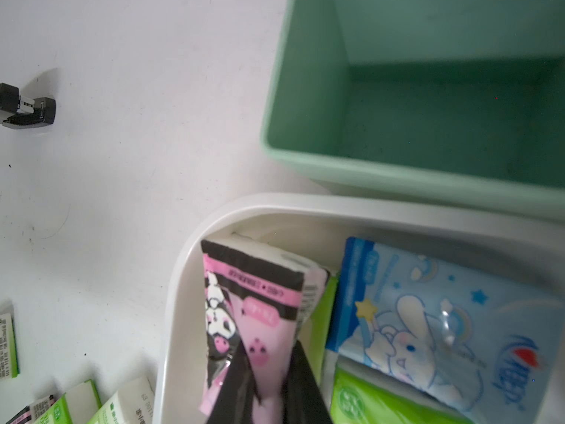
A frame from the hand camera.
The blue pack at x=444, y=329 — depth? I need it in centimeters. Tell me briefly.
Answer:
9.4cm, roughly.
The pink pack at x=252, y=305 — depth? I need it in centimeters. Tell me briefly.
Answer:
8.3cm, roughly.
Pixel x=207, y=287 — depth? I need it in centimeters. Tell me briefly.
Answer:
9.5cm, roughly.
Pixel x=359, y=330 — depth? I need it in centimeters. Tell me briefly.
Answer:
10.7cm, roughly.
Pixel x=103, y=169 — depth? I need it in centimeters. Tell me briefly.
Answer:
22.7cm, roughly.
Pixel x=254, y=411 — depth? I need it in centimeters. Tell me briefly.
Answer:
7.4cm, roughly.
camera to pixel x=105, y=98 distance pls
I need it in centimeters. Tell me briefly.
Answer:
Roughly 23.1cm from the viewpoint.
